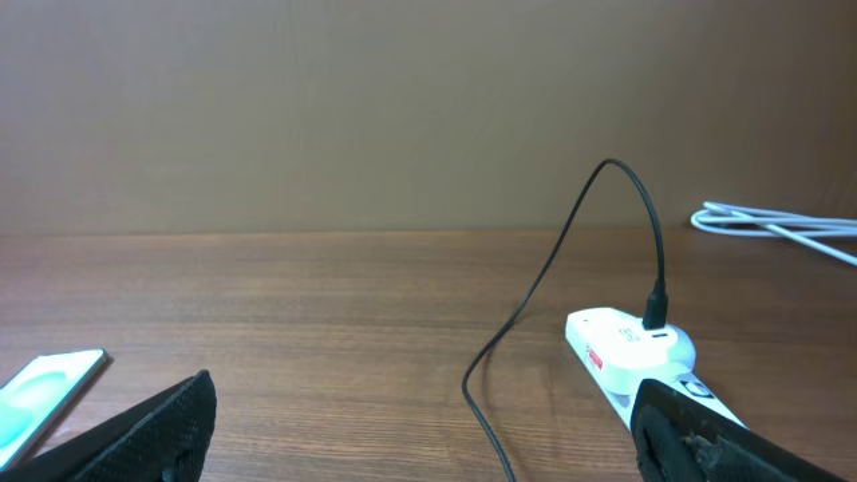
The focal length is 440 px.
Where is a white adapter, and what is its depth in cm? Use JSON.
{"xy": [630, 354], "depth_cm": 29.3}
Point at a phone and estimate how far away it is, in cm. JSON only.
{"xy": [36, 394], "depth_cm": 36.1}
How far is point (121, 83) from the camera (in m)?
0.589
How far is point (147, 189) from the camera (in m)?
0.656
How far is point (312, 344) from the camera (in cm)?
41.0
